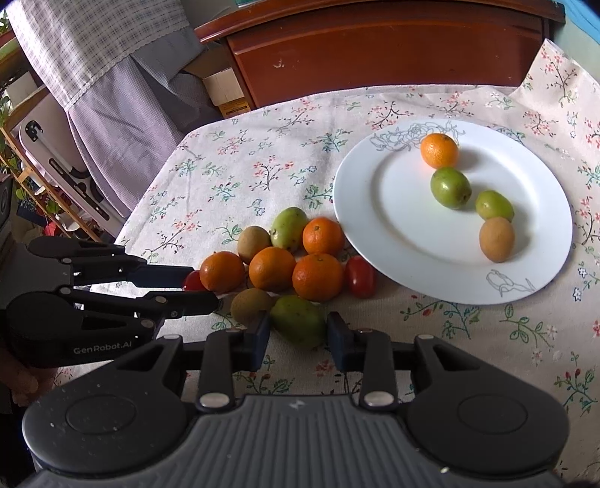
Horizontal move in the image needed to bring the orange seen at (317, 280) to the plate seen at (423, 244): right.
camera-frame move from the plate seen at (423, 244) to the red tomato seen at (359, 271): 2 in to the left, 1 in down and 0 in back
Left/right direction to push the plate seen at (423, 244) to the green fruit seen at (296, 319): left.
